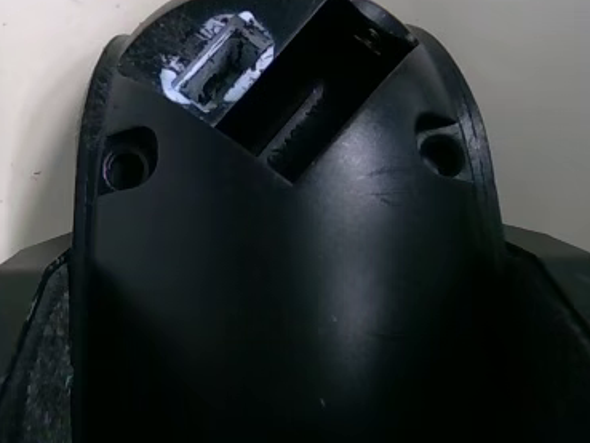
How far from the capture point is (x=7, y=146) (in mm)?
105

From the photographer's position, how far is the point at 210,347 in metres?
0.08

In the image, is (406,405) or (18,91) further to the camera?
(18,91)

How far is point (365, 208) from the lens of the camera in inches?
3.23

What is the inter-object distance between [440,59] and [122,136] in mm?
47

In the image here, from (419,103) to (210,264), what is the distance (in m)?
0.04

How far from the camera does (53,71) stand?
4.26 inches

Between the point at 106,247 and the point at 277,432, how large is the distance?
1.20 inches

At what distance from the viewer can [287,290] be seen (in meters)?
0.08

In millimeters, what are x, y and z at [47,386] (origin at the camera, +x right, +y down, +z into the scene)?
(-27, 18, 68)

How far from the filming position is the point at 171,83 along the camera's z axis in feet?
0.27

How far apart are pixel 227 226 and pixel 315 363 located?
0.02 meters

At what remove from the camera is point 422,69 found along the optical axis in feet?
0.29

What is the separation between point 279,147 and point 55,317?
0.04 meters

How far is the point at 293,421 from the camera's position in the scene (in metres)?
0.08

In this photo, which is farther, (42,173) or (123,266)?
(42,173)

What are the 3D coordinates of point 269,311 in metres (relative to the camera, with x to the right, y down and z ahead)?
(-0.003, 0.011, 0.078)

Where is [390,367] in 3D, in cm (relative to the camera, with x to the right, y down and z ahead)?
(1.1, 1.7, 7.9)

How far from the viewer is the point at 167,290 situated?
77 millimetres

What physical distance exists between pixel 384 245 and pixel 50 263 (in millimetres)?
42
